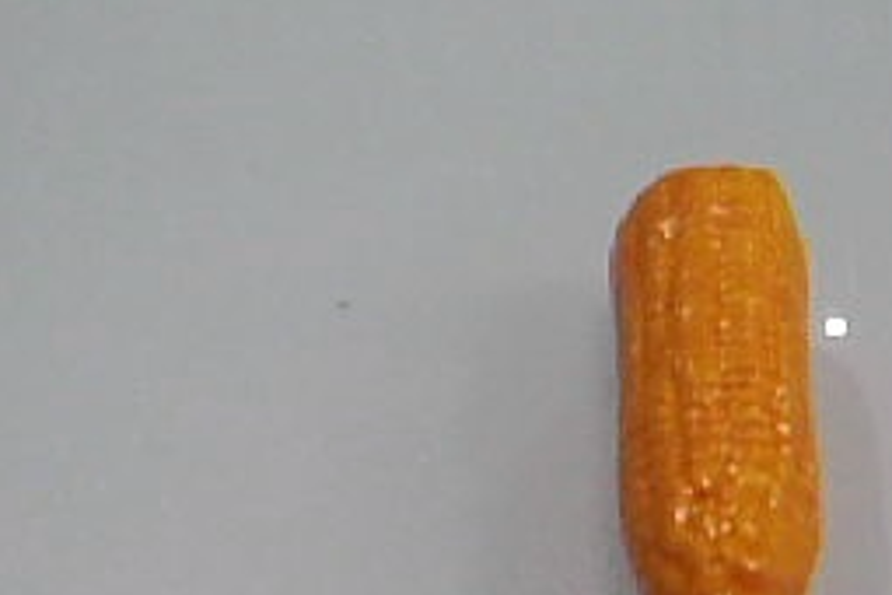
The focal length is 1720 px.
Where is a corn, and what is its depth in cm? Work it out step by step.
Location: (711, 260)
Opposite edges: (620, 396), (809, 389)
Span in pixels = √((809 - 620)² + (396 - 389)²) = 189 px
Actual span ≈ 3.7 cm
Distance from the camera = focal length × actual span / span in pixels = 1720 × 3.7 / 189 = 33.7 cm
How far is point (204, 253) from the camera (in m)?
0.471
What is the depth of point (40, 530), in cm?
38.3
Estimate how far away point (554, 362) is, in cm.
41.2
